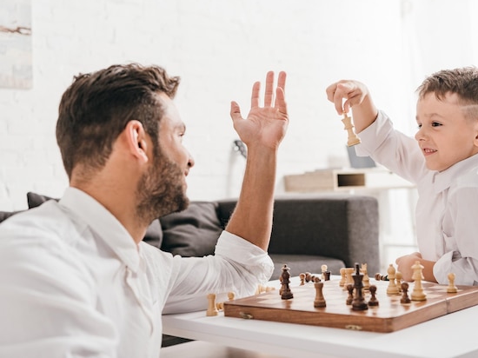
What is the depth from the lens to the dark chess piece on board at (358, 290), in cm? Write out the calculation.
Opposite edges: (355, 263), (362, 310)
Actual span across the line of sight ≈ 8.6 cm
Apparent span = √((362 − 355)² + (310 − 263)²) = 48 px
Focal length ≈ 680 px
Distance = focal length × actual span / apparent span = 680 × 8.6 / 48 = 121.8 cm
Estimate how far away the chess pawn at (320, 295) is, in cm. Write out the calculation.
Opposite edges: (319, 281), (319, 308)
Actual span across the line of sight ≈ 5.2 cm
Apparent span = 308 − 281 = 27 px
Distance = focal length × actual span / apparent span = 680 × 5.2 / 27 = 131.0 cm
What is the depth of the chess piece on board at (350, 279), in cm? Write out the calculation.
Opposite edges: (345, 267), (345, 288)
Actual span across the line of sight ≈ 5.0 cm
Apparent span = 288 − 267 = 21 px
Distance = focal length × actual span / apparent span = 680 × 5.0 / 21 = 161.9 cm
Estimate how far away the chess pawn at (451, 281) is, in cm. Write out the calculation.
Opposite edges: (452, 272), (451, 293)
Actual span across the line of sight ≈ 4.2 cm
Apparent span = √((452 − 451)² + (293 − 272)²) = 21 px
Distance = focal length × actual span / apparent span = 680 × 4.2 / 21 = 136.0 cm
